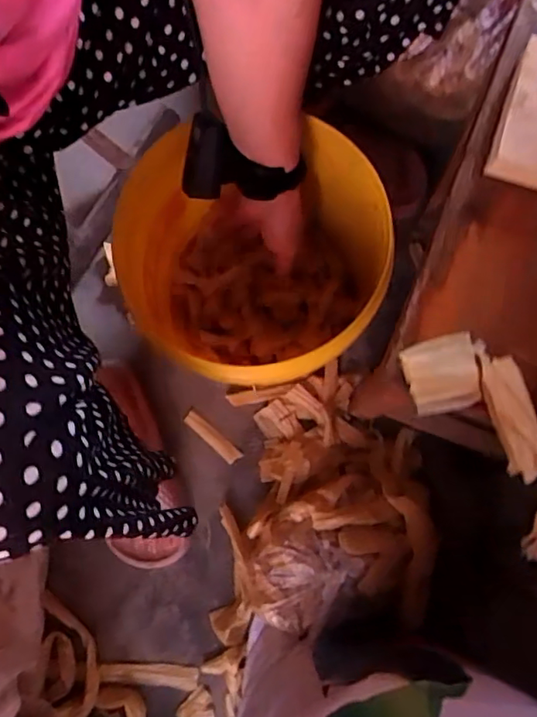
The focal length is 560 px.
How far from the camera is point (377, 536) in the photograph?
2.008 feet

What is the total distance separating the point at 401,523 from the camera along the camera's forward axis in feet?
2.068

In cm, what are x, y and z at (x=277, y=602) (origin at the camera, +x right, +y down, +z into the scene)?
(1.0, 27.4, 62.3)

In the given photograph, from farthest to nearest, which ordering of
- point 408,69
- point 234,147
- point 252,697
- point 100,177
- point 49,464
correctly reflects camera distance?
point 100,177 → point 252,697 → point 408,69 → point 234,147 → point 49,464

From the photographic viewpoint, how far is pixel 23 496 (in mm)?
262

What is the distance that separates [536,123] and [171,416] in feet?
1.751

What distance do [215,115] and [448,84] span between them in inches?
9.00

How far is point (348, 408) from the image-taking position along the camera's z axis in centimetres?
70.2

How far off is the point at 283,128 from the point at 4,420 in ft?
0.999

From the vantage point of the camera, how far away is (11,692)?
1.773 ft

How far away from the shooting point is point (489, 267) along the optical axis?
0.964 ft

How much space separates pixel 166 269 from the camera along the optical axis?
0.655 meters

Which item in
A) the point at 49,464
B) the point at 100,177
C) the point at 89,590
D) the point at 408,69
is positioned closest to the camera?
the point at 49,464

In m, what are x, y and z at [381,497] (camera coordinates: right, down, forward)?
(0.130, 0.161, 0.643)

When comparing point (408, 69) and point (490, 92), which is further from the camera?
point (408, 69)

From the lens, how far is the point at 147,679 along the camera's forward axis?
2.186 ft

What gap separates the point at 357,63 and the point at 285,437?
0.416 m

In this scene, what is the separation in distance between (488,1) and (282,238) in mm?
267

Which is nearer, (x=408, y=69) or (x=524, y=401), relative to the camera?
(x=524, y=401)

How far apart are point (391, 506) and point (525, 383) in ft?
1.268

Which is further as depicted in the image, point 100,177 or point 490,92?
point 100,177

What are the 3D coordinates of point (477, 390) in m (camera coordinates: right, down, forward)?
(0.106, 0.016, 0.281)

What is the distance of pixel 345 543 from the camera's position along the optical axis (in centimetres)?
61.4
